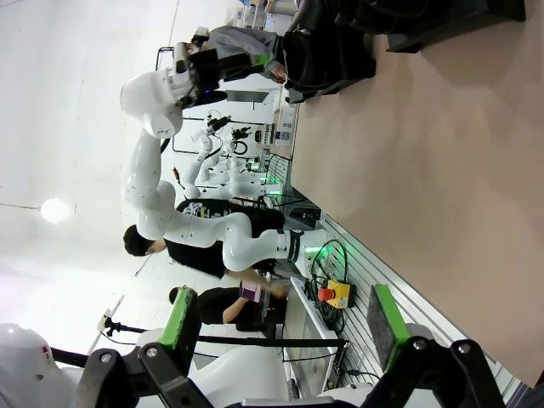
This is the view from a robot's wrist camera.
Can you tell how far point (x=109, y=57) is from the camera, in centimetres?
381.7

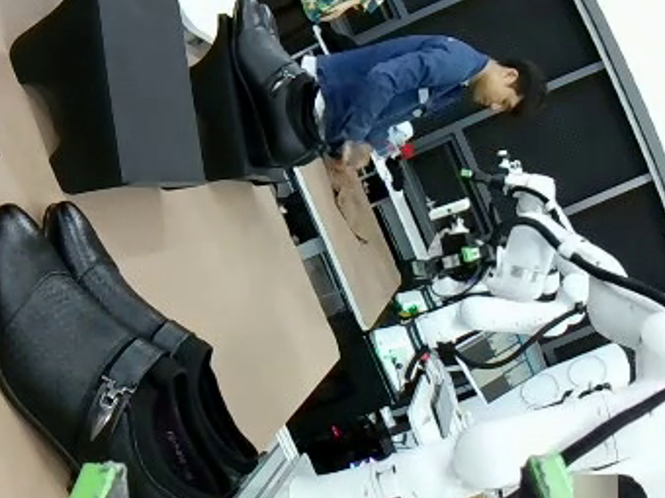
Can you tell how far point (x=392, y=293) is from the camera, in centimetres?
282.7

